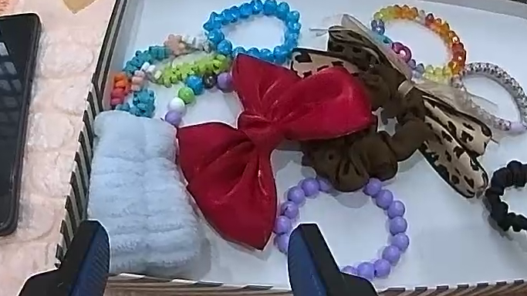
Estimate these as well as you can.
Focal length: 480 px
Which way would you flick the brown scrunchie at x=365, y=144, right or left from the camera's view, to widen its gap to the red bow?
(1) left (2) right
(2)
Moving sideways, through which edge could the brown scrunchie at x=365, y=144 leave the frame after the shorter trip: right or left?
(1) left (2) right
(2)
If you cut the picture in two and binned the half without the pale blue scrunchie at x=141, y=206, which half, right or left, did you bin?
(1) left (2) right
(2)
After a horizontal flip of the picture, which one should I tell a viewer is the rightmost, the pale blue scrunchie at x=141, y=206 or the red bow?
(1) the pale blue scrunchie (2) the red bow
(1)
